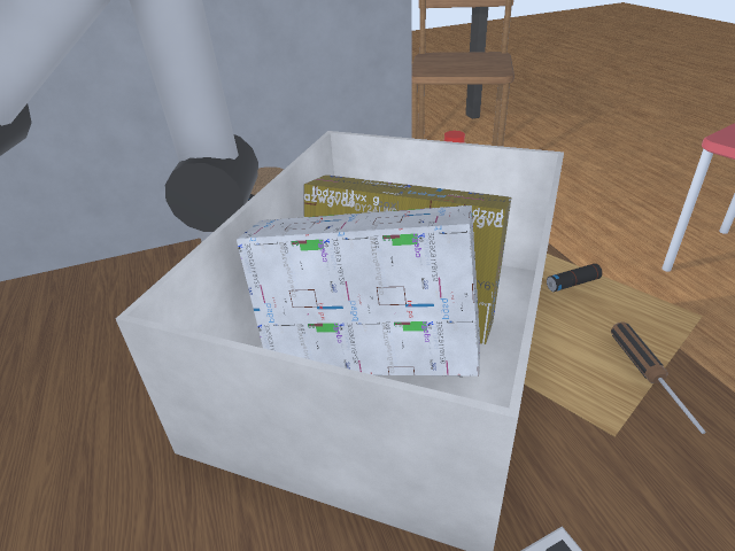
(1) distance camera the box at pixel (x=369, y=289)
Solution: 48.8 centimetres.
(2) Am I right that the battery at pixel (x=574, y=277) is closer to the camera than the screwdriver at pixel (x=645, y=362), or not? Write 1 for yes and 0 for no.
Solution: 0
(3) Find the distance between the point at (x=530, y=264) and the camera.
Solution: 69.8 centimetres.
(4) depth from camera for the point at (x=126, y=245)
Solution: 107.9 centimetres.
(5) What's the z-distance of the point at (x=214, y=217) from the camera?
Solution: 62.9 centimetres.
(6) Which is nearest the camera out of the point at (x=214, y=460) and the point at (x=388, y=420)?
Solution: The point at (x=388, y=420).
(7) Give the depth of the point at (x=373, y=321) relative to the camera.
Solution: 50.1 centimetres.
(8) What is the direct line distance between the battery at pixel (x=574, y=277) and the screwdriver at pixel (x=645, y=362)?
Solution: 15.2 centimetres.
